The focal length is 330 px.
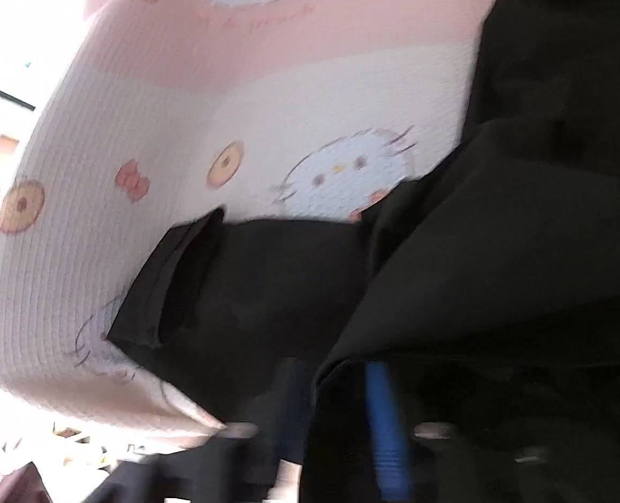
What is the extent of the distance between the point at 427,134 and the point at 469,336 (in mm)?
176

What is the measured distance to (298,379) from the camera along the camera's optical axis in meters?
0.103

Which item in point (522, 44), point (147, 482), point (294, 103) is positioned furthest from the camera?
point (294, 103)

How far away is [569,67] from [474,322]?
0.210 metres

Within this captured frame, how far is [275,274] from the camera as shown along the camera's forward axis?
0.740 ft

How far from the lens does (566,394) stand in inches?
3.62

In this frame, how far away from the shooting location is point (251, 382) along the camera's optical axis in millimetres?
204

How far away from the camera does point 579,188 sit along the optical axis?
0.081 m

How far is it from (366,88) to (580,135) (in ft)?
0.611

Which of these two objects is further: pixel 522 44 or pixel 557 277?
pixel 522 44

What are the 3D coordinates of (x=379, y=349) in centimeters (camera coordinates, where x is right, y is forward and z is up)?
(2.3, 10.3, -3.2)

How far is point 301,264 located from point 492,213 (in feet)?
0.459

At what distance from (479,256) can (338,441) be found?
3.12 inches

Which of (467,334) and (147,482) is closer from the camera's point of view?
(147,482)

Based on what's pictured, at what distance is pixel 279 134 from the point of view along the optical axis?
1.014ft

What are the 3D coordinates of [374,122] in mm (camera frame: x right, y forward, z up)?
(51, 253, 107)

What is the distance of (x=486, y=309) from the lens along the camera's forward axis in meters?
0.090

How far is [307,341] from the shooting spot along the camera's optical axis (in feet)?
0.634

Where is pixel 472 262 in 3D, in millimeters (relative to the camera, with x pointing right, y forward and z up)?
(51, 95, -3)

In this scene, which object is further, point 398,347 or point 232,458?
point 398,347

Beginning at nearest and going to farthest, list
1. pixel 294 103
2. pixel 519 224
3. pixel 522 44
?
1. pixel 519 224
2. pixel 522 44
3. pixel 294 103

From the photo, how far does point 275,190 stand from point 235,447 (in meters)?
0.239

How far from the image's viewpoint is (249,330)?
0.715 ft
